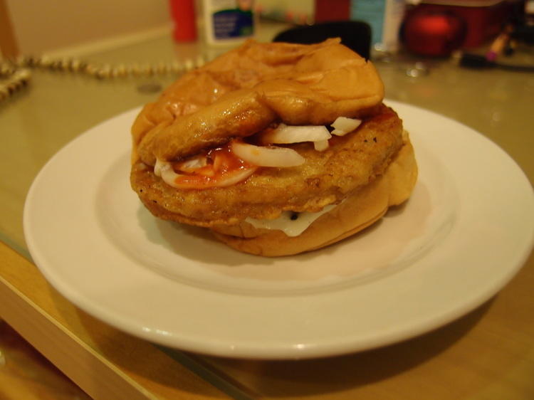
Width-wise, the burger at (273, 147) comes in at 10.9 centimetres.
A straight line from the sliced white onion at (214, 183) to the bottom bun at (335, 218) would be 5.1 centimetres long.
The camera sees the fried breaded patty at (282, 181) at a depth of 27.0 centimetres.
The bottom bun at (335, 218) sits 28.6 centimetres from the camera.
